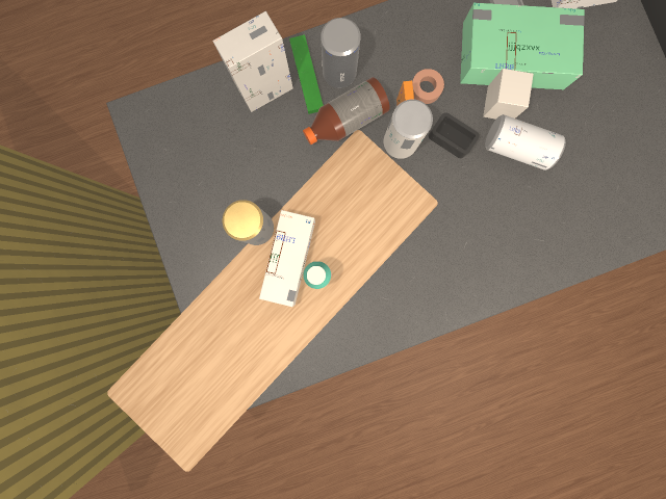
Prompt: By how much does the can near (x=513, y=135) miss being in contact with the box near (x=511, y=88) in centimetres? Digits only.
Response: 0.8

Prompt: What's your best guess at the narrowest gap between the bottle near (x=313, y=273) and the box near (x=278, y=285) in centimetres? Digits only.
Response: 0.7

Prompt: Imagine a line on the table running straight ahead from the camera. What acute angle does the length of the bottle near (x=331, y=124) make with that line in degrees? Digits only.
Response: 59

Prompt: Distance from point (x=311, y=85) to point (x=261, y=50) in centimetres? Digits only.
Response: 16.7

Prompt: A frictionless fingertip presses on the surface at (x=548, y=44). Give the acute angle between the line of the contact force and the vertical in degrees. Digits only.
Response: 0

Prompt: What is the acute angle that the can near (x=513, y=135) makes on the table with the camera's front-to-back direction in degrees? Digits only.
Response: 70

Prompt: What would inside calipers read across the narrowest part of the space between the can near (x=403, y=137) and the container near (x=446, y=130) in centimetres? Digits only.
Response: 2.3

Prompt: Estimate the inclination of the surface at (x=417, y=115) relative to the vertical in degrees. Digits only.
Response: 90

